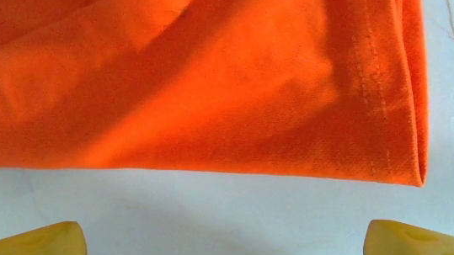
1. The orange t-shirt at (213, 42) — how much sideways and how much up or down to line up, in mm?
5 mm to the left, then 32 mm up
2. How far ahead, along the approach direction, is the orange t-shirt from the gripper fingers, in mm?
about 100 mm
